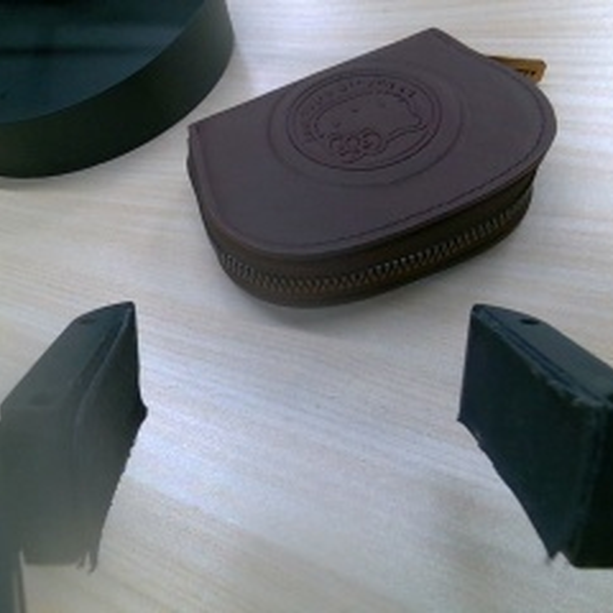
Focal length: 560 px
**Question:** Which is farther from the spot the photo was taken from, the brown pouch at (x=363, y=172) or the black oval tray at (x=16, y=88)?
**Answer:** The black oval tray.

**Question:** The brown pouch at (x=363, y=172): how wide?
**Answer:** 10.8 cm.

**Question:** dist the brown pouch at (x=363, y=172) to the black oval tray at (x=16, y=88)?
**Answer:** 21.2 cm.

